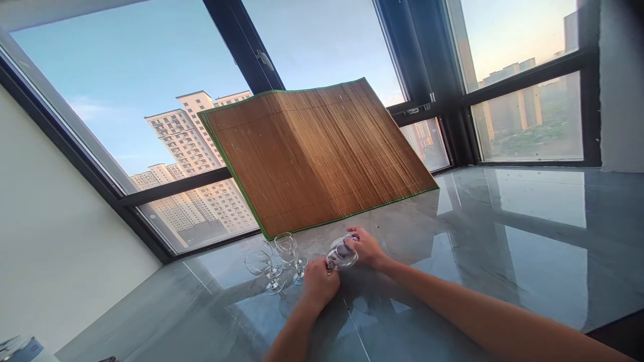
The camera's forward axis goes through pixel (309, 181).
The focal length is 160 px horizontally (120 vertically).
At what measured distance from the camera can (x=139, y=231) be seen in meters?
0.791

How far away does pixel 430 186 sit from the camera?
0.738m

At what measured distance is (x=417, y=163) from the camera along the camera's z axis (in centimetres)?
75.3

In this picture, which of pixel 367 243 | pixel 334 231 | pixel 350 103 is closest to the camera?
pixel 367 243

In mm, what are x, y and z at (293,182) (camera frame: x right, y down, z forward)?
(-72, 5, 701)

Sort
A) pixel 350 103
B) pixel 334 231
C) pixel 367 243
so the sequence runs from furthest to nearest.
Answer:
pixel 350 103, pixel 334 231, pixel 367 243

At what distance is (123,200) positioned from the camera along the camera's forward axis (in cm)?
76.2

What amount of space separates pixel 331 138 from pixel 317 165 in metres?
0.186

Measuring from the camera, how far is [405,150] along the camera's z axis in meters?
0.756

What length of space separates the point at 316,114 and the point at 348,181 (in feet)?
1.455

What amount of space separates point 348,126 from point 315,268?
0.746 metres

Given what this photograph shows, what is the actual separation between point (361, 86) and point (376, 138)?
1.220 ft

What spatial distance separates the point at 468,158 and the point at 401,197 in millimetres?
586

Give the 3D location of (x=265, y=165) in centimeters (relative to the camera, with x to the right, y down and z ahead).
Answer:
(-19.6, -9.9, 70.2)

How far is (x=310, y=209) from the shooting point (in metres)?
0.703

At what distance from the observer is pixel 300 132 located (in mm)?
694

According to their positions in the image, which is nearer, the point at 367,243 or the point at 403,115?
the point at 367,243

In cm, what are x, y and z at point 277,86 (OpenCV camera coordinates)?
(-14.5, -57.6, 70.9)

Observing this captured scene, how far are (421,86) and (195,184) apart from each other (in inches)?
51.46

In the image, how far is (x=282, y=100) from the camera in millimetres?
698

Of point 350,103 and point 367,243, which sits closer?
point 367,243

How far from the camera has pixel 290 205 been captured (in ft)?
2.320
